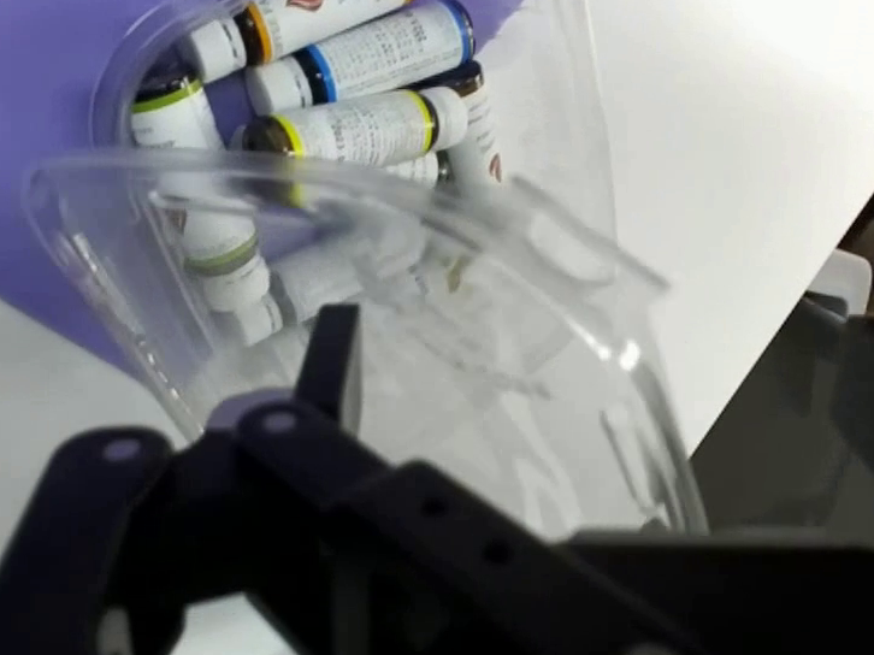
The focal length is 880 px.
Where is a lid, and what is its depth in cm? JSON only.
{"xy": [212, 52], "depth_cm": 25.8}
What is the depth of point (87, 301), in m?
0.29
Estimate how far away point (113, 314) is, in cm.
29.1
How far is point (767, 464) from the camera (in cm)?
78.1
